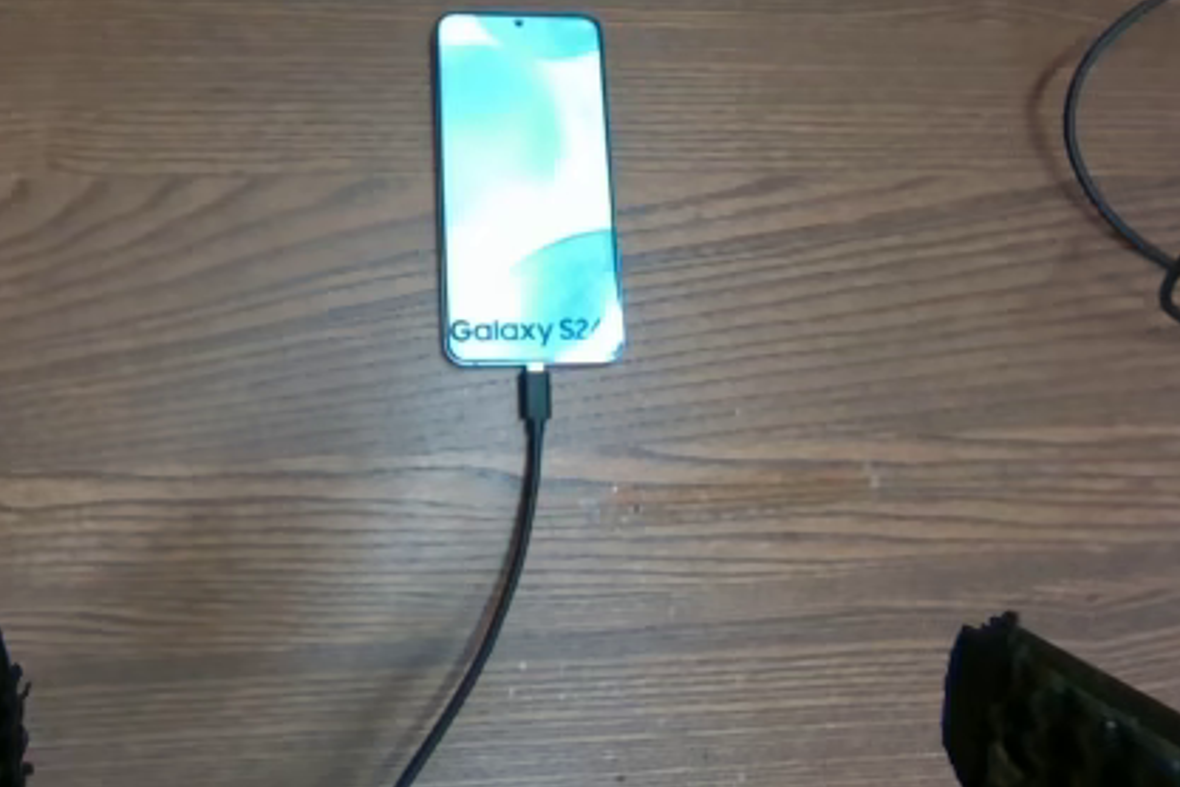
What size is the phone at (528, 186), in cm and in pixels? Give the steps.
True size: about 15.7 cm
Opposite edges: (524, 16), (534, 364)
Size in pixels = sqrt((534 - 524)^2 + (364 - 16)^2) = 348 px
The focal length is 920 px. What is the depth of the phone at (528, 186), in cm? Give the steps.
Distance = focal length * true size / size in pixels = 920 * 15.7 / 348 = 41.5 cm
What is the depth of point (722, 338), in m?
0.400
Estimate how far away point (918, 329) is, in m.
0.412
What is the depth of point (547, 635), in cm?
36.7
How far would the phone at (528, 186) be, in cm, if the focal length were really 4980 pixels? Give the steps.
Distance = focal length * true size / size in pixels = 4980 * 15.7 / 348 = 224.7 cm
